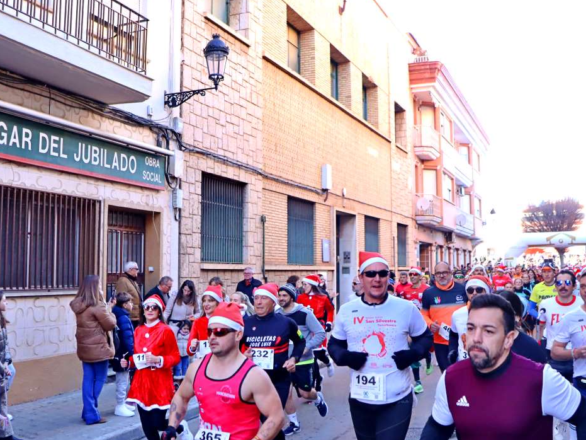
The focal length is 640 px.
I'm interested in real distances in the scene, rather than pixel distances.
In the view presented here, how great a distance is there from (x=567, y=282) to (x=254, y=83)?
32.1 feet

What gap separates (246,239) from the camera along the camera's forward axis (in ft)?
49.3

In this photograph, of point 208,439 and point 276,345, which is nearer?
point 208,439

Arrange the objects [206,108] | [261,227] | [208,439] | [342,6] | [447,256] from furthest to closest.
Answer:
[447,256]
[342,6]
[261,227]
[206,108]
[208,439]

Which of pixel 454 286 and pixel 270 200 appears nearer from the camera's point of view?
pixel 454 286

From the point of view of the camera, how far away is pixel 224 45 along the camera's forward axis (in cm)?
1141

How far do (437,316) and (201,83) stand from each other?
23.3ft

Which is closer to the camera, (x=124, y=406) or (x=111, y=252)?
(x=124, y=406)

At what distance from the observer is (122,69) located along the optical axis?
9974 millimetres

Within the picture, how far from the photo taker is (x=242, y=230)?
49.4ft

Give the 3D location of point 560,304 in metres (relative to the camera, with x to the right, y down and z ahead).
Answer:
(3.05, 0.97, 7.43)

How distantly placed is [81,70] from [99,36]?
52.9 inches

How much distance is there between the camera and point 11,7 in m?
8.25

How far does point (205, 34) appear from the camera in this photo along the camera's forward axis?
1355 cm

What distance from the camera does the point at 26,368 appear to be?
29.6ft

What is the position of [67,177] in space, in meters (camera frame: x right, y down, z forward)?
(-3.53, -0.67, 9.91)

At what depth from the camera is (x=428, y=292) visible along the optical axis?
911 cm

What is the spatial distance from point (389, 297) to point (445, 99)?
28.8m

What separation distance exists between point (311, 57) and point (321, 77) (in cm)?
79

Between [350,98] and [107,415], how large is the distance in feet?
51.7

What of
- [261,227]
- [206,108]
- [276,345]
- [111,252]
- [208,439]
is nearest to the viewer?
[208,439]

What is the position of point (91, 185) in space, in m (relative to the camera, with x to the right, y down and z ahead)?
(-3.30, -0.56, 10.41)

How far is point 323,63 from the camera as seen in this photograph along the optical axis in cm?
1972
